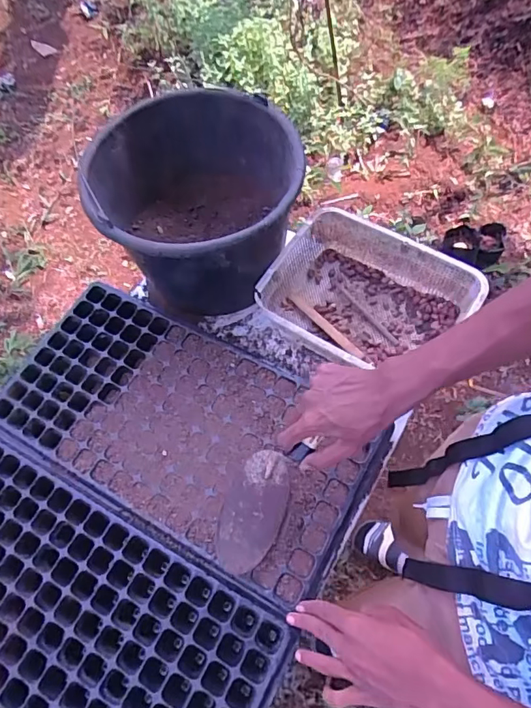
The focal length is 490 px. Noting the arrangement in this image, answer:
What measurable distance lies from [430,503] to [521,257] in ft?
4.459

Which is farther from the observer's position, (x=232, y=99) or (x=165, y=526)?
(x=232, y=99)

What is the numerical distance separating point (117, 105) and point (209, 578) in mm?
2379

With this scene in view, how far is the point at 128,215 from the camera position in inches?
31.29

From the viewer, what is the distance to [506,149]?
6.204ft

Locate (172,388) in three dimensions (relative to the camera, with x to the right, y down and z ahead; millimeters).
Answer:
(-135, 50, 704)

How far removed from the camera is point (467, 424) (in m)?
1.327

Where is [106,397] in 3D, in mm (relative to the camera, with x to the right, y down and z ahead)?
(-234, 64, 713)

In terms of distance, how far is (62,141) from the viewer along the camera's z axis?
7.289 feet

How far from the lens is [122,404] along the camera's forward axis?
0.698 metres

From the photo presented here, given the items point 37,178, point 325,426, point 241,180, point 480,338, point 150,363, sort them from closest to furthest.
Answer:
point 480,338 < point 325,426 < point 150,363 < point 241,180 < point 37,178

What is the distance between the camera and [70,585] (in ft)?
1.956

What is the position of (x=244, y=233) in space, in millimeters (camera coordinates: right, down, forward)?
(-26, -149, 600)

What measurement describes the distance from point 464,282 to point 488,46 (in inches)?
78.33

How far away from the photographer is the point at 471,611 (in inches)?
18.29

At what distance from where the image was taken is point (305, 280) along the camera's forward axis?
2.634 ft

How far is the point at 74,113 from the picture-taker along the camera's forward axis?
2.319m

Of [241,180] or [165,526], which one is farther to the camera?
[241,180]

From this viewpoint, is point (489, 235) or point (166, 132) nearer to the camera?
point (166, 132)

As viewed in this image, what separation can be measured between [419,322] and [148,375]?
420 millimetres

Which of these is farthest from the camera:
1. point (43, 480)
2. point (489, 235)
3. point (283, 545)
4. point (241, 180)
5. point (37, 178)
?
point (37, 178)

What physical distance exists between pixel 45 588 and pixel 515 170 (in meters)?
1.986

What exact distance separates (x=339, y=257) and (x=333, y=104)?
1.223 m
